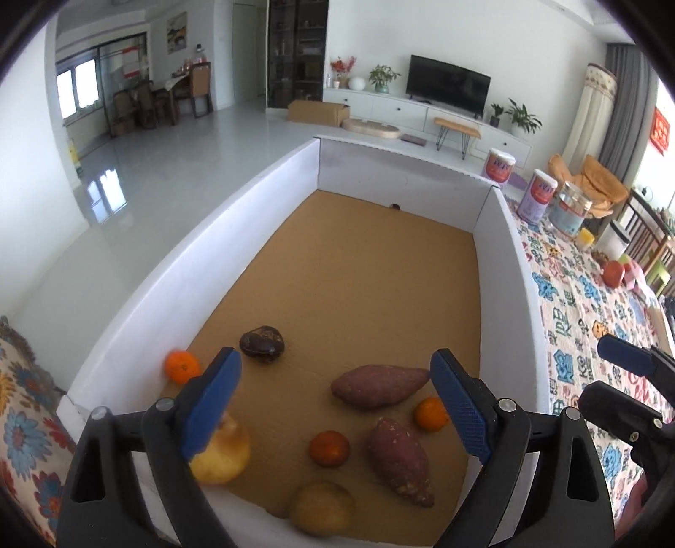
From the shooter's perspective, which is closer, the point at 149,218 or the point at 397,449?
the point at 397,449

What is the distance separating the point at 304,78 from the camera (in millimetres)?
2433

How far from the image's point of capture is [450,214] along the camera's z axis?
399 mm

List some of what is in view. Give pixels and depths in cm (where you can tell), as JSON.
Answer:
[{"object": "glass jar", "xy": [569, 211]}, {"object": "patterned cloth", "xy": [590, 321]}, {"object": "white-walled box", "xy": [211, 261], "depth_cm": 23.8}, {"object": "yellow apple", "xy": [219, 455], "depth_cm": 12.6}, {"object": "yellow-brown round fruit", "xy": [324, 508]}]

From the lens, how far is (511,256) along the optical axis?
0.24 meters

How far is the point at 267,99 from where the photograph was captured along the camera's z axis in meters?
2.74

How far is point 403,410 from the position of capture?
8.34 inches

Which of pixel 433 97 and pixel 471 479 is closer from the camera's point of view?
pixel 471 479

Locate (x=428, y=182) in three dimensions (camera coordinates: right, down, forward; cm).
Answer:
(15.0, -15.4, 37.5)

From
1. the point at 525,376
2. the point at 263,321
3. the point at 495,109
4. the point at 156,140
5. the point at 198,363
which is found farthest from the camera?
the point at 156,140

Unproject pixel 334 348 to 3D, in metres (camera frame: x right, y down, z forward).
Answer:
(0.000, 0.069, 0.252)

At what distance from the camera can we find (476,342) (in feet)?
0.86

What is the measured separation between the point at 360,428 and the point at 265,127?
2.96m

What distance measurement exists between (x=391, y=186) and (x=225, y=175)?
5.422 ft

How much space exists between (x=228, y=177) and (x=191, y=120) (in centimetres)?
248.0

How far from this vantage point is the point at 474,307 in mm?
298

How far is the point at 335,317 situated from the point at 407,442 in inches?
5.95

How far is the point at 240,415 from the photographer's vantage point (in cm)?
19.8
